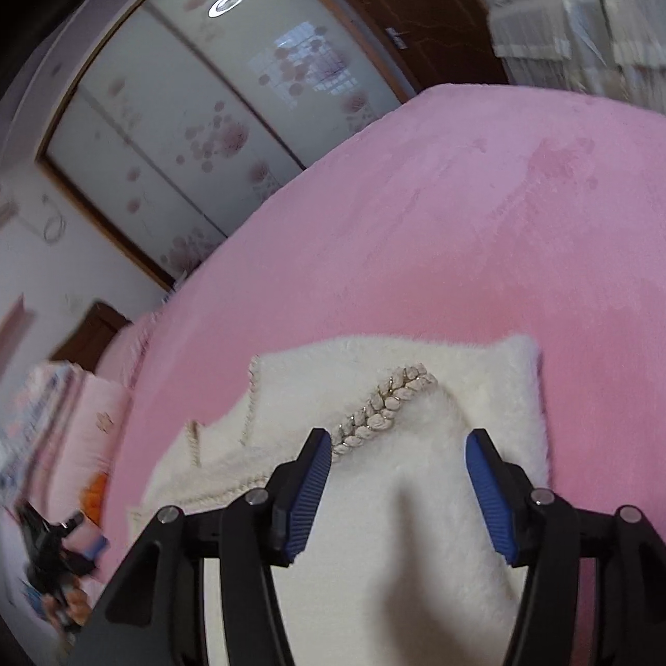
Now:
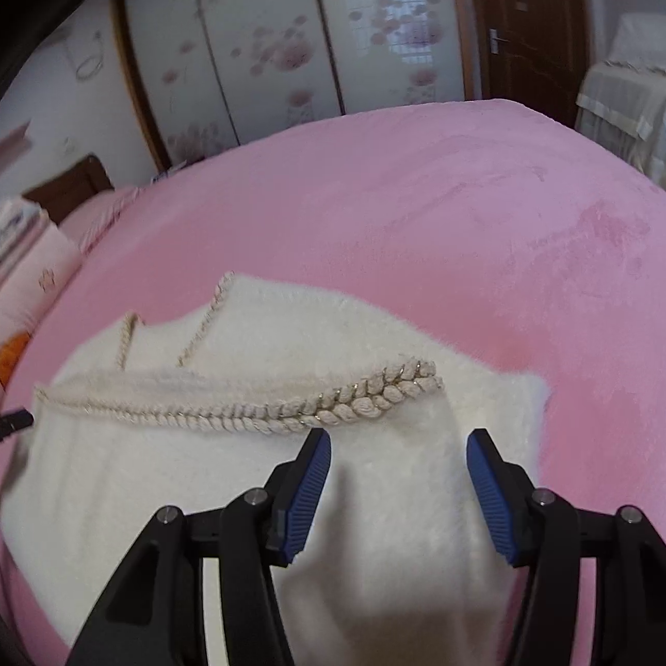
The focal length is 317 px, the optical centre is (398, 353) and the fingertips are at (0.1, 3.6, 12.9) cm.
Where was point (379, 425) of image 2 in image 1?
[395, 432]
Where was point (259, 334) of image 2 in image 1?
[293, 398]
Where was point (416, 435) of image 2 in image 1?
[424, 429]
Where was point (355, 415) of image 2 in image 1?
[372, 431]
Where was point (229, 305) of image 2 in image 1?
[263, 383]
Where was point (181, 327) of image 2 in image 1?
[234, 416]
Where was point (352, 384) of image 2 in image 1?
[361, 408]
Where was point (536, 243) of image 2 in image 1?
[495, 213]
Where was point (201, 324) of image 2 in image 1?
[248, 407]
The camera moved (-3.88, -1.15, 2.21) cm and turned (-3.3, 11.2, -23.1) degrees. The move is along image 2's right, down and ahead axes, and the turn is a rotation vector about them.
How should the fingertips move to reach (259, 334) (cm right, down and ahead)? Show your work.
Same point in image 1: (293, 398)
Lens distortion: too large to triangulate
Estimated depth ≈ 21.0 cm
Right of the camera ≈ -10.0 cm
Down from the camera ≈ -1.3 cm
Offset = (right, down, depth) - fingertips = (-10.0, -1.3, 21.0) - (0.1, 3.6, 12.9) = (-10.1, -4.9, 8.1) cm
Would closing now pinch that exact spot? no
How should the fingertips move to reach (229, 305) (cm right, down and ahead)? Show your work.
Same point in image 1: (263, 383)
Lens distortion: too large to triangulate
Estimated depth ≈ 23.3 cm
Right of the camera ≈ -14.0 cm
Down from the camera ≈ -4.0 cm
Offset = (right, down, depth) - fingertips = (-14.0, -4.0, 23.3) - (0.1, 3.6, 12.9) = (-14.1, -7.6, 10.4) cm
Would closing now pinch that exact spot? no
